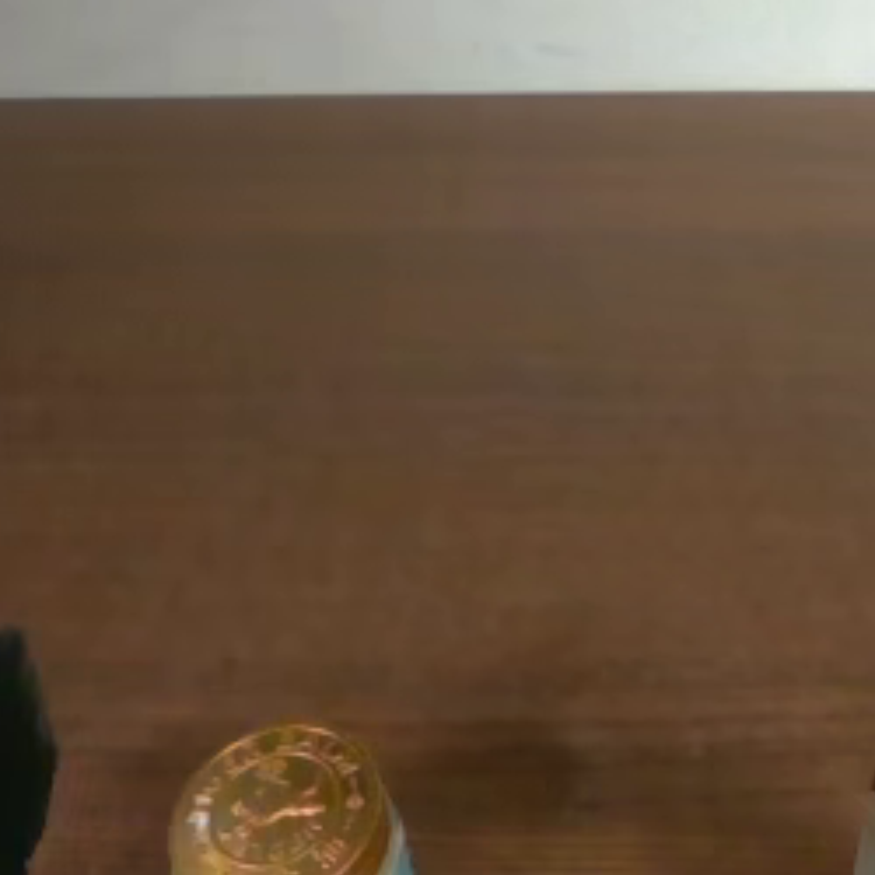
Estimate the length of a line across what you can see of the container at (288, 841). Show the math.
Physical size ≈ 4.0 cm
Edge pixels: (173, 817), (397, 817)
Size in the image = 397 − 173 = 224 px
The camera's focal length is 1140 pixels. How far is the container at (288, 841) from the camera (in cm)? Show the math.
Depth = focal length × physical size / size in the image = 1140 × 4.0 / 224 = 20.4 cm
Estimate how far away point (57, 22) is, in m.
0.603
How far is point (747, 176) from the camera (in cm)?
52.9
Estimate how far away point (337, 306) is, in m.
0.445
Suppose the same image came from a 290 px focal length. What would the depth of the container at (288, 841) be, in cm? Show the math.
Depth = focal length × physical size / size in the image = 290 × 4.0 / 224 = 5.2 cm
